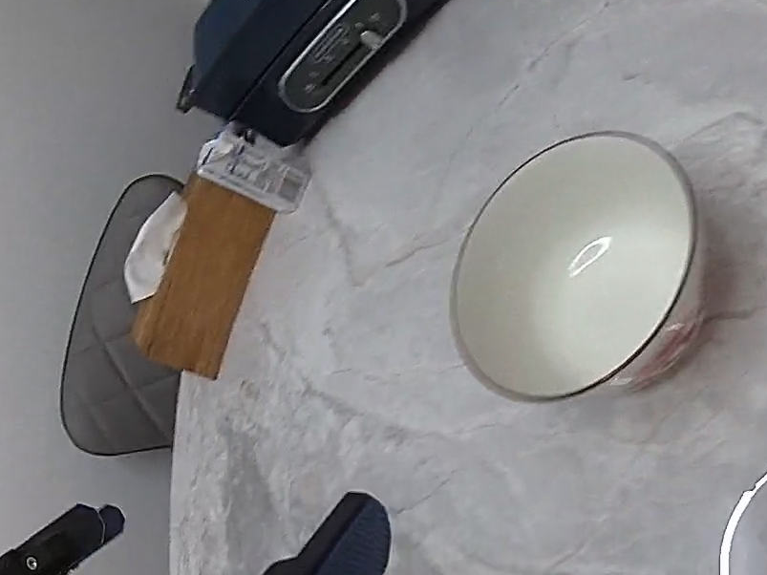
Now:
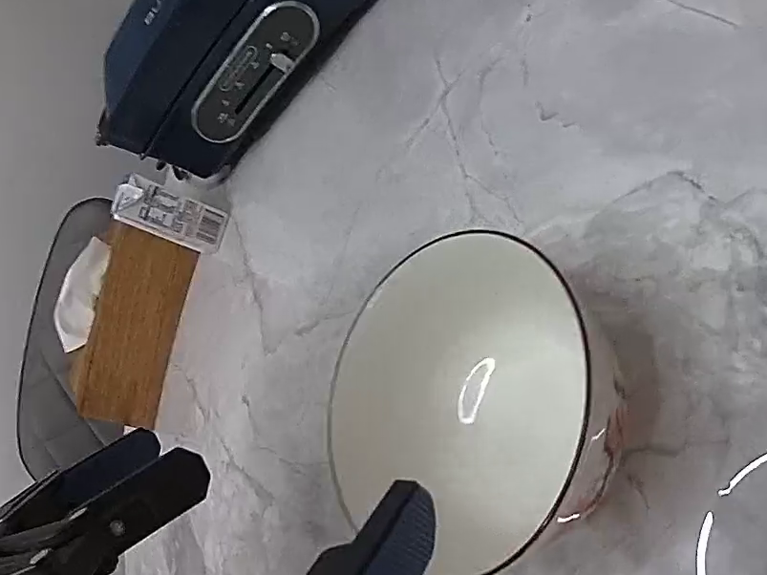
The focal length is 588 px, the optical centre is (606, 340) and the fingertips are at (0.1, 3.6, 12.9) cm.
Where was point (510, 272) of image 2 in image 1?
[627, 169]
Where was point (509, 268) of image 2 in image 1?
[627, 166]
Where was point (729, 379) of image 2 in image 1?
out of view
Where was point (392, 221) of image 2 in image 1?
[487, 165]
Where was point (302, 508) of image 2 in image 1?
[386, 415]
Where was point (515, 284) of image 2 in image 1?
[626, 175]
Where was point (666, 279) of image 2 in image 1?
[734, 189]
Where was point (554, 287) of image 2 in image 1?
[668, 178]
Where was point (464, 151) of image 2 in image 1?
[555, 106]
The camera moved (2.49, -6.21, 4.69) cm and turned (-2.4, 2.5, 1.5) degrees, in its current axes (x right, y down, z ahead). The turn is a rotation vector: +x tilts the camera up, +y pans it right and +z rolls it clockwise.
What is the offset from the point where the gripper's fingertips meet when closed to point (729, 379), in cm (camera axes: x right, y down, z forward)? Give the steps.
Same point in image 1: out of view, so can't triangulate
Depth ≈ 20.2 cm
Right of the camera = (x − centre x) × depth ÷ focal length = (729 − 606) × 20.2 ÷ 588 = 4.2 cm
Down from the camera = (y − centre y) × depth ÷ focal length = (379 − 340) × 20.2 ÷ 588 = 1.3 cm
Offset = (right, down, depth) − fingertips = (4.2, 1.3, 20.2) − (0.1, 3.6, 12.9) = (4.1, -2.3, 7.3) cm
Between the fingers? no
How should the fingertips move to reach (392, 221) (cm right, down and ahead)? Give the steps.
Same point in image 1: (487, 165)
Lens distortion: small
With the camera's turn undone = (487, 165) rotated by (2.4, -2.5, -1.5) degrees = (453, 140)
Shift in y = 140 − 221 = -81 px
Pixels from centre = 140 − 340 = -200 px
Depth = (focal length × move down − pixels from centre × move ahead) ÷ shift = (588 × (-6.21) − (-200) × 4.69) ÷ (-81) = (-3651.48 − (-938)) ÷ (-81) = -2713.48 ÷ (-81) = 33.5 cm
Right of the camera ≈ -13.0 cm
Down from the camera ≈ -7.2 cm
Offset = (right, down, depth) − fingertips = (-13.0, -7.2, 33.5) − (0.1, 3.6, 12.9) = (-13.1, -10.8, 20.6) cm
Between the fingers? no
